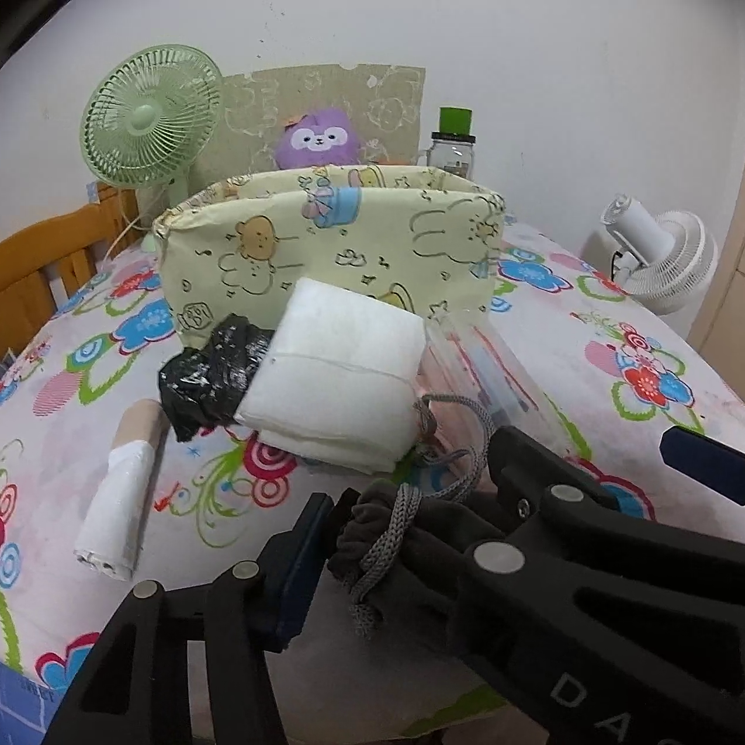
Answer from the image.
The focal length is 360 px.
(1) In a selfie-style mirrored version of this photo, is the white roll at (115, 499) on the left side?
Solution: no
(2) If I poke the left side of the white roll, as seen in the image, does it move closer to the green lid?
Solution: yes
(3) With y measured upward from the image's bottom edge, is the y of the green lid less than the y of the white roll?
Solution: no
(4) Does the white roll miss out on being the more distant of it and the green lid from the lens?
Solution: yes
